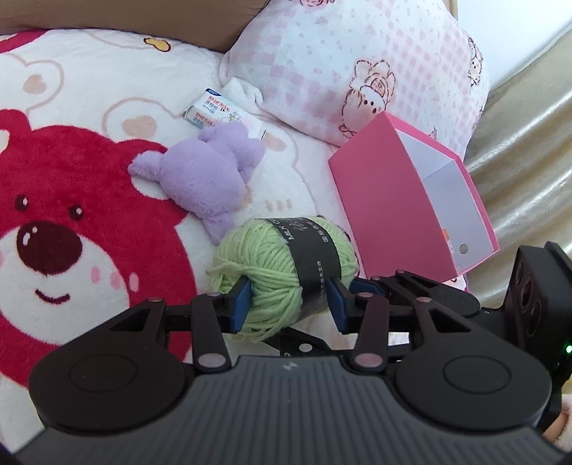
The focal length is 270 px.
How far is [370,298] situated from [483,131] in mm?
899

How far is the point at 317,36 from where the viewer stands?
28.3 cm

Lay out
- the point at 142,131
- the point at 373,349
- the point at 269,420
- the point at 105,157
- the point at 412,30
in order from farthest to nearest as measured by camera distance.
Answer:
the point at 412,30 → the point at 142,131 → the point at 105,157 → the point at 373,349 → the point at 269,420

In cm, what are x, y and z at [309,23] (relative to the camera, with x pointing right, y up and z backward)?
(2.6, 25.2, -27.5)

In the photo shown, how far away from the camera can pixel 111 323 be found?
6.9 cm

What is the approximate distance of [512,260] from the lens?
1.829ft

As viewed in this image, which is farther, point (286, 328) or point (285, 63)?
point (285, 63)

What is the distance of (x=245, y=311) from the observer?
0.122m

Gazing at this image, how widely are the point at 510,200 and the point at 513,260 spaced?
184 mm

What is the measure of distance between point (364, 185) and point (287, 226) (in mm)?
173

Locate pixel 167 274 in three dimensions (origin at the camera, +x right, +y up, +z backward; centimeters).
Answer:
(-8.9, -3.9, -17.8)

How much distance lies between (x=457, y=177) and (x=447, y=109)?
0.487 ft

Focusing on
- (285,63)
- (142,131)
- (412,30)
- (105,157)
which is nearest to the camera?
(105,157)

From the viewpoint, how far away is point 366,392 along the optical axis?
0.160ft

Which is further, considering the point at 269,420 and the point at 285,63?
the point at 285,63

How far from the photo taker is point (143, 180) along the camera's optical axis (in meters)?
0.196

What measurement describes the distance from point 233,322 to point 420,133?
36.5cm

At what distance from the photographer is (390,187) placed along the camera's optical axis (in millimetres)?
275

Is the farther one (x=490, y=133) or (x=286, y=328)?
(x=490, y=133)

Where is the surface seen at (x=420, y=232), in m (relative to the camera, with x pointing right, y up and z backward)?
(0.132, -0.012, -0.245)

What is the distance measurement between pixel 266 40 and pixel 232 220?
0.223 metres

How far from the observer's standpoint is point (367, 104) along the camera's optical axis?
0.356m

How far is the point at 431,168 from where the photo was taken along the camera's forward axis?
0.466m
